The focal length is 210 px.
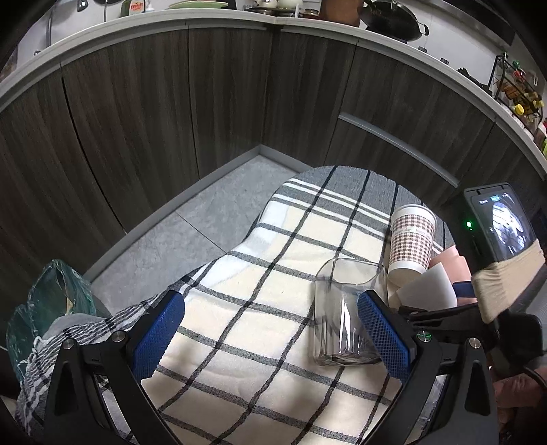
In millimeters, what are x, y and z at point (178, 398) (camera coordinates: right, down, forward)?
(-86, 154, 134)

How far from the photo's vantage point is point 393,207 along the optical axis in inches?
12.87

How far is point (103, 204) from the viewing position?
521 mm

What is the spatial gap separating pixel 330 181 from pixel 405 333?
12.26 inches

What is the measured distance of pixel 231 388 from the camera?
15.0 cm

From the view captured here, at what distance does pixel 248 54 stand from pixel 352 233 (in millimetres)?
841

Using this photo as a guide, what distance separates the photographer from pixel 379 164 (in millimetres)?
793

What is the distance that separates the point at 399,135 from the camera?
2.161 ft

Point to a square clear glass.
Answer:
(345, 315)

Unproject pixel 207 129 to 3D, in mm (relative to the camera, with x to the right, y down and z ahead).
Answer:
(-259, -411, 750)

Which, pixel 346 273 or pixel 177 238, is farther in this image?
pixel 177 238

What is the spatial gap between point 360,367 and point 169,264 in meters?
0.74

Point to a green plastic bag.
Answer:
(48, 301)

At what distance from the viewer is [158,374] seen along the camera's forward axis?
0.14 meters

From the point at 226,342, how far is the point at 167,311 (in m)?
0.12

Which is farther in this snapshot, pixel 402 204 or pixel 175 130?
pixel 175 130

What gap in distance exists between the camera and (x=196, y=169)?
0.84 m

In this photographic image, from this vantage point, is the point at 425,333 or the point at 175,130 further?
the point at 175,130

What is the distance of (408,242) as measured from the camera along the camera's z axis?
215 millimetres

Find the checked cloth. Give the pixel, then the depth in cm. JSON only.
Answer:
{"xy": [259, 274], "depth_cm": 22.7}
